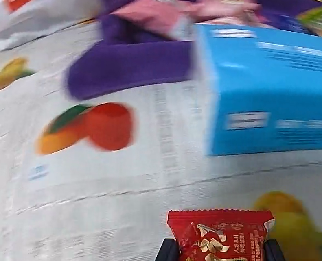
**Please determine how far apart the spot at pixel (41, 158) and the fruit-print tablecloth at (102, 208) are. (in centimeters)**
7.0 cm

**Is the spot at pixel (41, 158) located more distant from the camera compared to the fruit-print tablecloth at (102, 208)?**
yes

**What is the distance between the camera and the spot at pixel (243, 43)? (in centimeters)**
15.3 cm

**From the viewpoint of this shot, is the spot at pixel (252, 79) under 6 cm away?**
no

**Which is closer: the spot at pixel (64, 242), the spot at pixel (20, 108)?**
the spot at pixel (64, 242)

